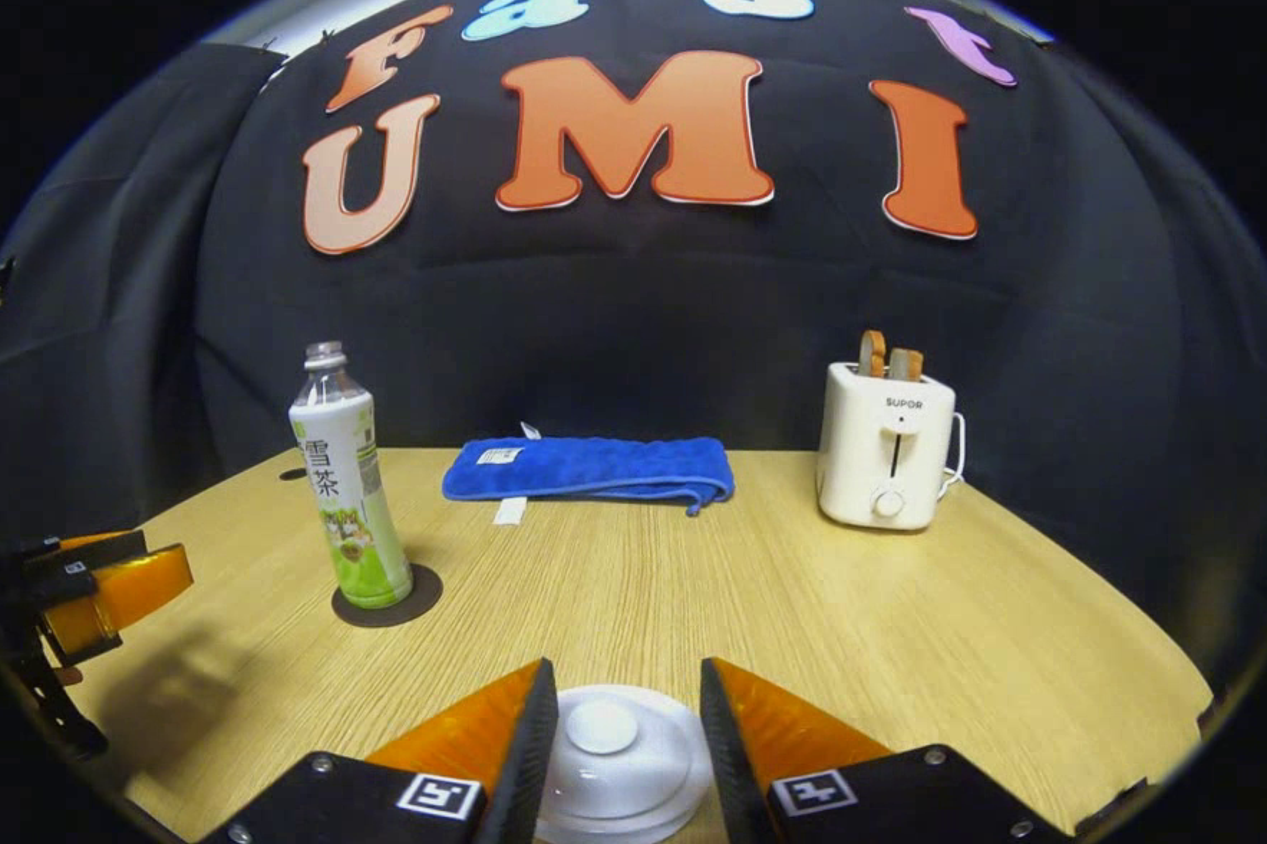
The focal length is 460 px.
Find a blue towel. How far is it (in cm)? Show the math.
Position in the image: (589, 470)
Edge pixels: (442, 478), (730, 464)
Span in pixels = √((730 - 442)² + (478 - 464)²) = 288 px
Actual span ≈ 38.4 cm
Distance = focal length × actual span / span in pixels = 460 × 38.4 / 288 = 61.3 cm
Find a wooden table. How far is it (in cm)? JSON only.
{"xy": [934, 655], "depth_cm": 24.1}
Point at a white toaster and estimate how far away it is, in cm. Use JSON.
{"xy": [886, 445], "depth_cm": 40.3}
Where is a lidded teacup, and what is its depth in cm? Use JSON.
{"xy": [617, 767], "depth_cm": 12.2}
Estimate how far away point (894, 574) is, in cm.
35.2
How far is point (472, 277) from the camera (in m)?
0.617
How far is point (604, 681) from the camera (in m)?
0.254
